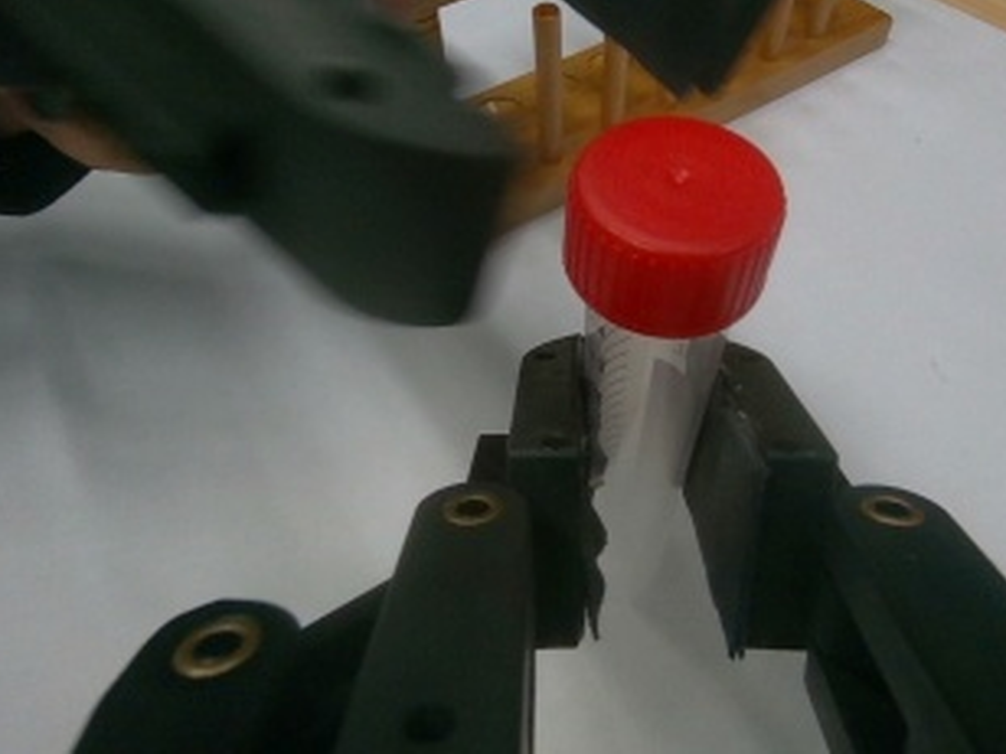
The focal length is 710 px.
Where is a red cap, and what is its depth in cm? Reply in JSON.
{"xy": [674, 190], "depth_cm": 5.6}
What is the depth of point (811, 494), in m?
0.071
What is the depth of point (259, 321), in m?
0.252
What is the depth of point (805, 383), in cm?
23.3
